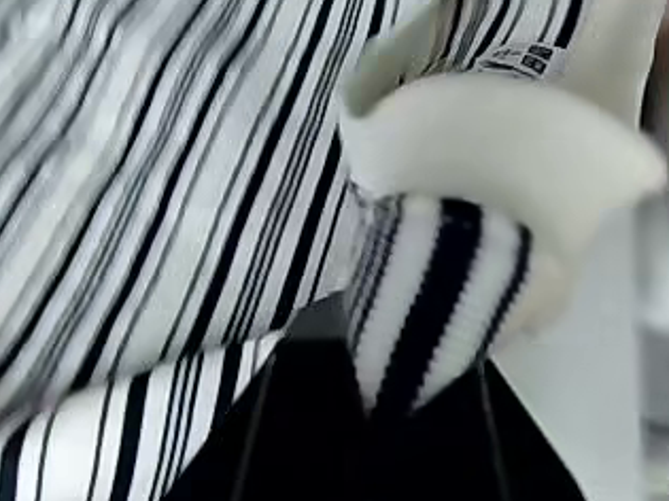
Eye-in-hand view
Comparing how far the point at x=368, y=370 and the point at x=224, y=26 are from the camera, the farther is the point at x=224, y=26.
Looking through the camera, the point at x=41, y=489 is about 5.9 inches away.
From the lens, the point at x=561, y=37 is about 4.8 inches away.
